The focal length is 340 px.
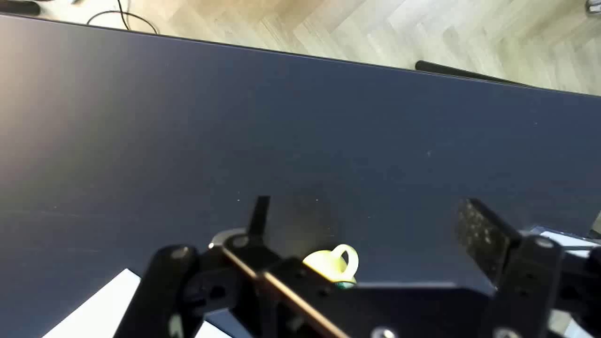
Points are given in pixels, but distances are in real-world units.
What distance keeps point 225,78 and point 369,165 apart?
24.9cm

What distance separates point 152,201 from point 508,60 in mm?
1555

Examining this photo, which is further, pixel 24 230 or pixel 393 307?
pixel 24 230

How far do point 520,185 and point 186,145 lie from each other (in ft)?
1.868

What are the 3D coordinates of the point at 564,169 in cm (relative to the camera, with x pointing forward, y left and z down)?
(62.0, -47.1, -0.2)

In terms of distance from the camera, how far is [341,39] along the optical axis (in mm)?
1303

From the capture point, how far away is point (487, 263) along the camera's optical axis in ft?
0.444

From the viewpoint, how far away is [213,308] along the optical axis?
115 millimetres

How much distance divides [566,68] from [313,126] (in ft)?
5.317

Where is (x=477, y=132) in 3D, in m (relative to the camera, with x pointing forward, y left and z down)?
(0.551, -0.280, -0.061)

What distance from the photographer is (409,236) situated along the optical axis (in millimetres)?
614

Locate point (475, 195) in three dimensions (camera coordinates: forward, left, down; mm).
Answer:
(605, -304, 43)

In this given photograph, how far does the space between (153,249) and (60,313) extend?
17.7 centimetres

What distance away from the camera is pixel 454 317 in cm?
8.5

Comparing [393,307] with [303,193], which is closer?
[393,307]

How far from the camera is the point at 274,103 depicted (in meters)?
0.463

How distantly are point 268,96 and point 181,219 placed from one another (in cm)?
22.1

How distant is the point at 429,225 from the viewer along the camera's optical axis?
2.013ft

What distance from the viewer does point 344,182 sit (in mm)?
539

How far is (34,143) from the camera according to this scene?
1.379ft

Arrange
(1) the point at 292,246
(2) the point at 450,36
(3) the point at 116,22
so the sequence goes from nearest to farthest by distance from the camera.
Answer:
(1) the point at 292,246 → (3) the point at 116,22 → (2) the point at 450,36

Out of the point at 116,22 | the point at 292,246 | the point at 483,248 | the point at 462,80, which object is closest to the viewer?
the point at 483,248

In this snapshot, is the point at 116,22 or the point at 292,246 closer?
the point at 292,246
